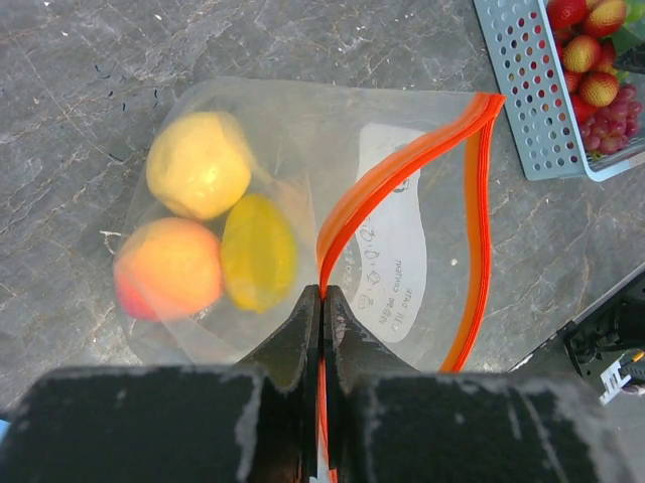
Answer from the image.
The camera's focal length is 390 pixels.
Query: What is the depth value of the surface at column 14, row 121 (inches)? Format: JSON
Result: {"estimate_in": 11.5}
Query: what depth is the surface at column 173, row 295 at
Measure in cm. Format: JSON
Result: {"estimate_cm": 28.0}
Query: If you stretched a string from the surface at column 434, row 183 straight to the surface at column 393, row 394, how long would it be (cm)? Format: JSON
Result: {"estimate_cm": 41.6}
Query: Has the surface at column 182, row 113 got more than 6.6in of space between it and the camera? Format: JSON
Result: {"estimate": true}
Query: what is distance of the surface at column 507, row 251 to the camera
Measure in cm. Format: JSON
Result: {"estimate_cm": 45.7}
